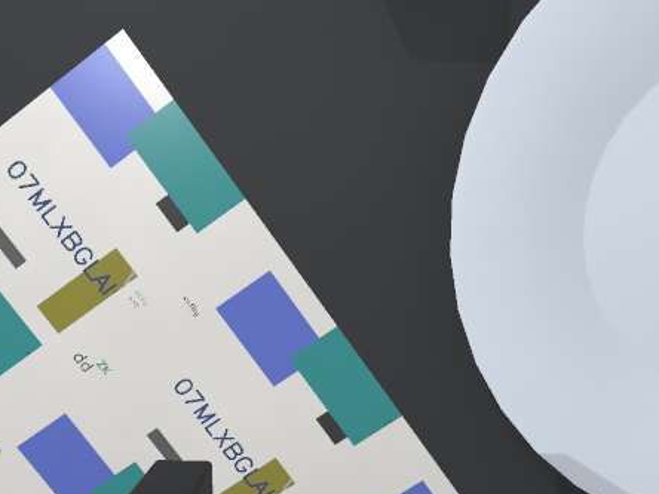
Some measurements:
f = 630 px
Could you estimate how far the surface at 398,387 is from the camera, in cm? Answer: Close to 23.2 centimetres.
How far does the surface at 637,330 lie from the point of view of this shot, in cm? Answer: Depth: 21.6 centimetres.
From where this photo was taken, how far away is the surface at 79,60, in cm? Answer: The depth is 22.8 centimetres.
